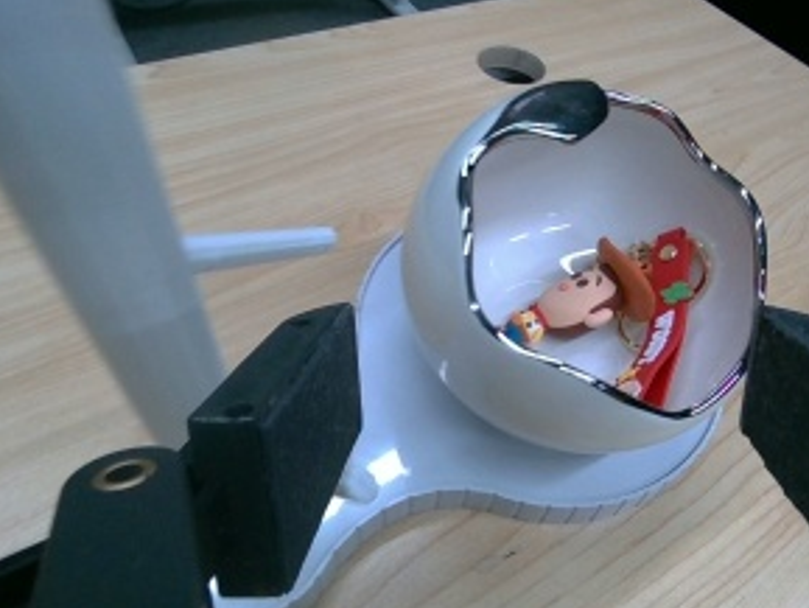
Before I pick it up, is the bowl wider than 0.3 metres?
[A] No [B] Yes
[A]
